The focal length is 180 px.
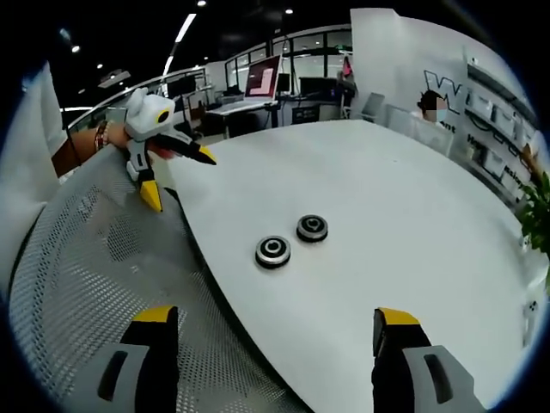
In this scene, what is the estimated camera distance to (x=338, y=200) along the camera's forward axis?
1.030ft

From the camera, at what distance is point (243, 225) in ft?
0.90

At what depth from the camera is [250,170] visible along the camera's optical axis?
0.41 meters

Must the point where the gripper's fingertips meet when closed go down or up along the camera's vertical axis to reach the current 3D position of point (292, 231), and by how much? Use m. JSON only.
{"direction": "up", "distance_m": 0.047}

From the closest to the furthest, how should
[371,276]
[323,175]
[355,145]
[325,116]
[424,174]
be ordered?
[371,276] → [323,175] → [424,174] → [355,145] → [325,116]

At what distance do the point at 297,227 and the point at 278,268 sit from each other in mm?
62

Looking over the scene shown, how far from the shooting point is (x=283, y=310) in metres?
0.18

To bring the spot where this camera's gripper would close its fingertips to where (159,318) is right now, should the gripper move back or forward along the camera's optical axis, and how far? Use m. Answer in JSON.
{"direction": "back", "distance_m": 0.049}

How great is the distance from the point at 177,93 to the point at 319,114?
272.1 cm

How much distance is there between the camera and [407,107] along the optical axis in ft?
4.66

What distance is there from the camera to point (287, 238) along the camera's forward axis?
9.94 inches

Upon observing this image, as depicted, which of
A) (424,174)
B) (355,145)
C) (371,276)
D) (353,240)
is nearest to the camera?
(371,276)

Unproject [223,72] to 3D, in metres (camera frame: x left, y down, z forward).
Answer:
(1.489, -4.113, 3.606)

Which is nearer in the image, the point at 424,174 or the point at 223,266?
the point at 223,266

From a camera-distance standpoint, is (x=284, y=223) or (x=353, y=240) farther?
(x=284, y=223)

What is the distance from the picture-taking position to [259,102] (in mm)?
674

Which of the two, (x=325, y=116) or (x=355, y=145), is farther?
(x=325, y=116)

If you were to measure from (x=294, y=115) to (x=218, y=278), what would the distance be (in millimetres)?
2223

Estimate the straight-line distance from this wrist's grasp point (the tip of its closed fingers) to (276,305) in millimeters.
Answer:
64

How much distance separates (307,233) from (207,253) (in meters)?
0.14

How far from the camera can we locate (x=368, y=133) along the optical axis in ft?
2.32

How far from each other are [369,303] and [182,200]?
36.6 centimetres

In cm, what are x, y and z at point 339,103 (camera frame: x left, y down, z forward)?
(-88.5, -165.5, 205.2)

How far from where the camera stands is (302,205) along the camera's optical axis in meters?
0.31

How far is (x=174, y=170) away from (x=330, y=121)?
816 mm

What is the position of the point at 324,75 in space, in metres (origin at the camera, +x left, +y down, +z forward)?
(-0.928, -2.854, 2.607)

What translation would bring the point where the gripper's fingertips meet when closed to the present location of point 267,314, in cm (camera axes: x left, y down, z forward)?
(1.4, 3.6, 4.9)
